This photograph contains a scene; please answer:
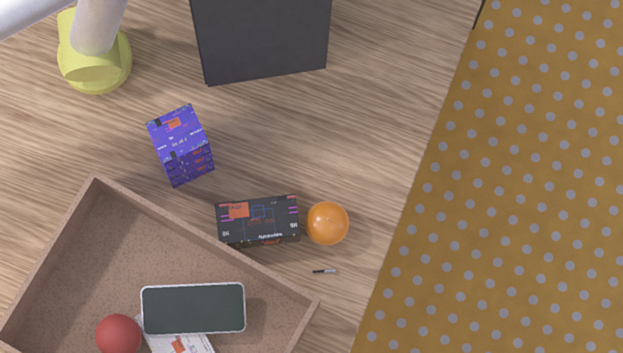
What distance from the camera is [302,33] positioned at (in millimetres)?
2328

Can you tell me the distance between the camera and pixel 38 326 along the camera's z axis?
245.7 centimetres

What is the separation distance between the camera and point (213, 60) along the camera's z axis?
2.391 metres

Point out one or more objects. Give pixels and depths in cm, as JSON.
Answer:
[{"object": "box", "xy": [181, 145], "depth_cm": 231.6}]

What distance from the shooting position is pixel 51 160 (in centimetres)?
251.2

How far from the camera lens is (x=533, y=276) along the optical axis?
3.146 m

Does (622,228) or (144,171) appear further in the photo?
(622,228)

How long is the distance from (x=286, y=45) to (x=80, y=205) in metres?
0.398

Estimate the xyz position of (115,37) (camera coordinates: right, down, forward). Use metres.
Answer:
(-0.305, -0.216, 2.445)

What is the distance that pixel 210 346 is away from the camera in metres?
2.433

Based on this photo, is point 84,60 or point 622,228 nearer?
point 84,60

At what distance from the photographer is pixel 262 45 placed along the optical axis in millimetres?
2354

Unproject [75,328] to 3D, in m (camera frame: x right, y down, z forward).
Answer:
(-0.370, 0.238, 2.457)

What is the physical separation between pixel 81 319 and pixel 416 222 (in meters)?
0.917

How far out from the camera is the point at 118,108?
2531 mm

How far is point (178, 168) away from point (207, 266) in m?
0.189

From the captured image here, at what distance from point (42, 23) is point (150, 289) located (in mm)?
483
